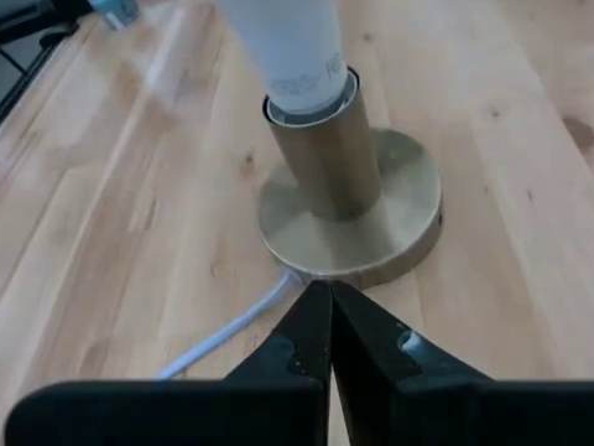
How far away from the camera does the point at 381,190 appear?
0.197m

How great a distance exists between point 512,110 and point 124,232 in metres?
0.244

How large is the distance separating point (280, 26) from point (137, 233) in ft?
0.593

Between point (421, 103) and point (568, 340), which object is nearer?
point (568, 340)

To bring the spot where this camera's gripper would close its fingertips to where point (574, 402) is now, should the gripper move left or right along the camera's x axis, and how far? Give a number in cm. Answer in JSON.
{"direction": "right", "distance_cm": 1.6}

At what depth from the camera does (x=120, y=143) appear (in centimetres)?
32.8

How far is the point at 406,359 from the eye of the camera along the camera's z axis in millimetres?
65

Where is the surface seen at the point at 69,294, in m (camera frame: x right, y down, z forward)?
(-0.138, 0.043, 0.242)

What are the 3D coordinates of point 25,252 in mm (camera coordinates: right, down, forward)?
(-192, 21, 280)

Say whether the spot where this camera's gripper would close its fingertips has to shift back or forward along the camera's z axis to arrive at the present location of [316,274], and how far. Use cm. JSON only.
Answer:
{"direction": "forward", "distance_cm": 7.5}

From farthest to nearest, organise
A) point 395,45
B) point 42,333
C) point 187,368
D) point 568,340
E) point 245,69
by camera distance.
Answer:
point 245,69 → point 395,45 → point 42,333 → point 187,368 → point 568,340

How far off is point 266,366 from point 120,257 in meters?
0.213

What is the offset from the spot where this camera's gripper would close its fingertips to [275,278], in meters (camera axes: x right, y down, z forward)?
(-0.020, 0.009, 0.096)

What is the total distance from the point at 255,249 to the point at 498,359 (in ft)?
0.412

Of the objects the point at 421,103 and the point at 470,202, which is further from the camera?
the point at 421,103

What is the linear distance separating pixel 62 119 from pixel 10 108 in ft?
0.360

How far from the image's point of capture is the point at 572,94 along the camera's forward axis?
219 millimetres

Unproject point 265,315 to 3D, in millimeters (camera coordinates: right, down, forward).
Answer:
(-15, 44, 194)

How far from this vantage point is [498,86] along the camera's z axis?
0.784ft

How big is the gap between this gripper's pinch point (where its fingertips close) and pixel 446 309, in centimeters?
8.3

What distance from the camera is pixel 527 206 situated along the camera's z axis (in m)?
0.188

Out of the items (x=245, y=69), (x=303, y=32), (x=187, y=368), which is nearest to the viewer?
(x=303, y=32)

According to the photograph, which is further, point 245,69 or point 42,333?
point 245,69

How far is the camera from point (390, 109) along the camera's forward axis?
0.255 metres

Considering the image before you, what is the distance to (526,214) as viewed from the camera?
185mm

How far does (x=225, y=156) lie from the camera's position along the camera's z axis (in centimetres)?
27.6

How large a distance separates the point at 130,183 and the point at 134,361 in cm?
13.8
